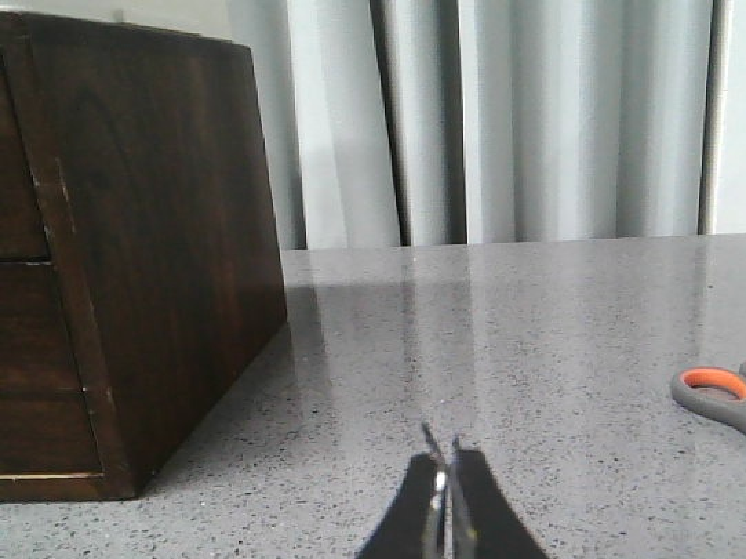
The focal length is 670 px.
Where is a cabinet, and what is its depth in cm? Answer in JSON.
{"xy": [138, 249], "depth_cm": 31.7}
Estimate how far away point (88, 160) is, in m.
0.280
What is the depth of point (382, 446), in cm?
34.6
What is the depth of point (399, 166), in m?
0.754
